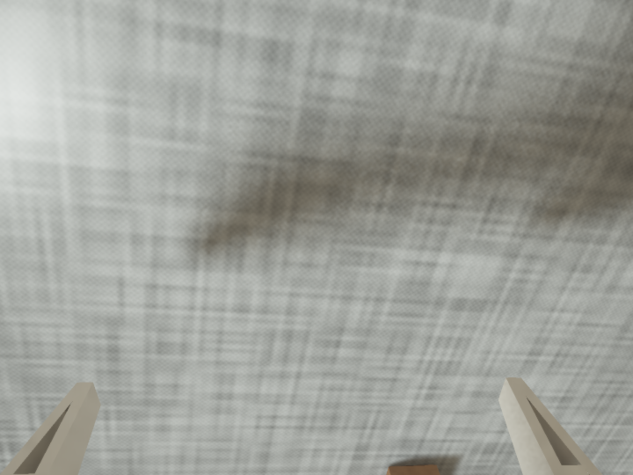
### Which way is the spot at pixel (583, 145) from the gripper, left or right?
Right

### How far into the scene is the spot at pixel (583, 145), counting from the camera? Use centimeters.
15.5 centimetres

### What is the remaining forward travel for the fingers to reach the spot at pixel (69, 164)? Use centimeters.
4.6 centimetres

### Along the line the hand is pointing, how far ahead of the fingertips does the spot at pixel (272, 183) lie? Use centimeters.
5.1 centimetres

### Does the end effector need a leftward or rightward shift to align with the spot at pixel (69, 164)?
Left

